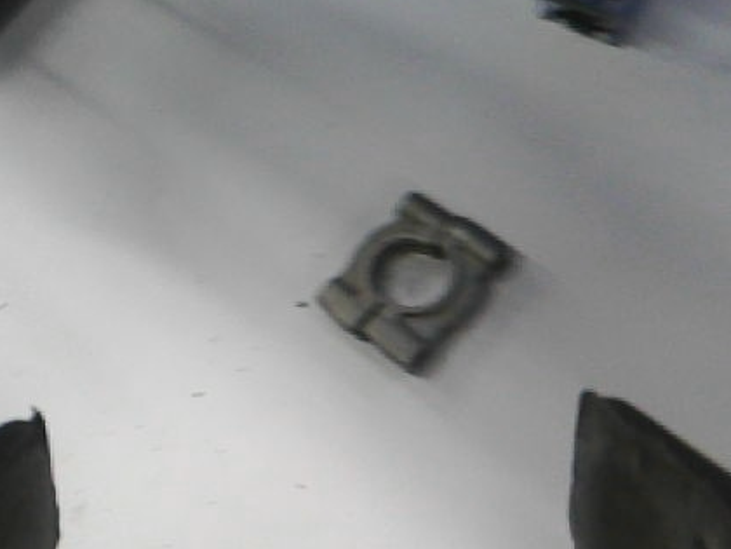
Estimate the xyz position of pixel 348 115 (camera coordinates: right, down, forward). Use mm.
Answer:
(-6, -60, 324)

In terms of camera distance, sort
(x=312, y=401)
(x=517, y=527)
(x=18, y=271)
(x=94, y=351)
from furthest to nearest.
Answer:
(x=18, y=271), (x=94, y=351), (x=312, y=401), (x=517, y=527)

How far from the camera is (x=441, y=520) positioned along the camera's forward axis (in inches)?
10.20

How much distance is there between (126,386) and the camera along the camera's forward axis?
29.8 cm

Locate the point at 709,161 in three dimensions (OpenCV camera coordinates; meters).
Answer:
(0.110, -0.037, 0.286)

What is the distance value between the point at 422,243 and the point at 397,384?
47 millimetres

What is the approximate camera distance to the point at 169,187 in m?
0.329

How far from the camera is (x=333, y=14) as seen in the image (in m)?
0.345

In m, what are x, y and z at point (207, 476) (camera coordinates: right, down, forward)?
(-0.051, 0.066, 0.279)

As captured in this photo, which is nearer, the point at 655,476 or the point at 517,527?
the point at 655,476

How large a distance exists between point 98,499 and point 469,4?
22.5cm

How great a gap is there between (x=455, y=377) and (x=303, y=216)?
0.081 m

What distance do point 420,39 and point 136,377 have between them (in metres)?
0.165

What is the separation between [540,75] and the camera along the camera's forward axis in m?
0.312

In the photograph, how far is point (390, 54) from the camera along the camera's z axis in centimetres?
33.0

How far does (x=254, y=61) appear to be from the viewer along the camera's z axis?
34.4cm

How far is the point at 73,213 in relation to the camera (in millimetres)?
334

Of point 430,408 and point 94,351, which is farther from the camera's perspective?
point 94,351

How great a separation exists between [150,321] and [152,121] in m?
0.089

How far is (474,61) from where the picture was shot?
1.051 ft

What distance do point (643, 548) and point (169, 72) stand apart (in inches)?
11.83

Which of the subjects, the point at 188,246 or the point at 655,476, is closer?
the point at 655,476

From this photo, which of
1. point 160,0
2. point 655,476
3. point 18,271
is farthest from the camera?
point 160,0
